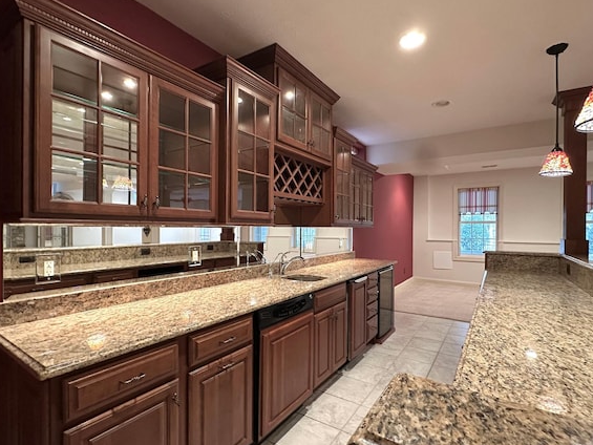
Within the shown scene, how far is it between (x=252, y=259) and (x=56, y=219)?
5.04 ft

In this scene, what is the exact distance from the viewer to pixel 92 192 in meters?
1.41

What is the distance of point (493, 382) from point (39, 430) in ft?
4.82

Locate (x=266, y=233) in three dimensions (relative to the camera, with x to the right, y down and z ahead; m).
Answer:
(-0.29, 0.11, 2.84)

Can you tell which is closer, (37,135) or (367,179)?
(37,135)

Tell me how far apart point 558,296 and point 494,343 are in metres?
1.22

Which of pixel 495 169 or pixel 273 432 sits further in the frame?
pixel 495 169

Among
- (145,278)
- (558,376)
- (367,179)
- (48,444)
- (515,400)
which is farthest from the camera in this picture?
(367,179)

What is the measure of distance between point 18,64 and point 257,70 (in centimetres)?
162

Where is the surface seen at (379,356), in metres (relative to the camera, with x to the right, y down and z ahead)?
(0.91, 1.46, 3.13)

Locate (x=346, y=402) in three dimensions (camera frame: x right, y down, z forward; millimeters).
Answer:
(406, 1442, 2294)

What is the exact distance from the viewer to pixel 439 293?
6131mm

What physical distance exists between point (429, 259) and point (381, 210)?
271 cm

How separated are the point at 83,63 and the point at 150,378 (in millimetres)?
1449

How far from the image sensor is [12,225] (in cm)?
142

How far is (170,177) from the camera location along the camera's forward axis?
1744mm

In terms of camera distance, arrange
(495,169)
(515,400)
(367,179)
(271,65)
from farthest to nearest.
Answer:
1. (495,169)
2. (367,179)
3. (271,65)
4. (515,400)

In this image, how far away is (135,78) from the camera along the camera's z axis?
1.58 meters

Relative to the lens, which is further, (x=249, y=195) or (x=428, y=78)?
(x=428, y=78)

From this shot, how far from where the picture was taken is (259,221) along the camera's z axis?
7.37 feet

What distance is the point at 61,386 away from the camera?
99cm

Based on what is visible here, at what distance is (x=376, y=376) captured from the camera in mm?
2700

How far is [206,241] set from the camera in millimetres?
2273
